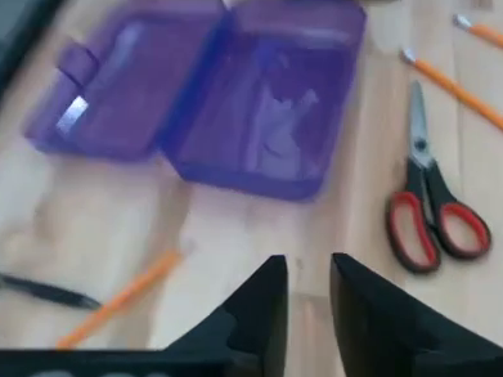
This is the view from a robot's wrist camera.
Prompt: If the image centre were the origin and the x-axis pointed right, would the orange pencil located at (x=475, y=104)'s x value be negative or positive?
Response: positive

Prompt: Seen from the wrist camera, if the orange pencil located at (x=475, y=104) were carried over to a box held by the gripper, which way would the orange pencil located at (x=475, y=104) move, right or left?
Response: left

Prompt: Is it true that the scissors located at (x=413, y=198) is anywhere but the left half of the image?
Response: yes

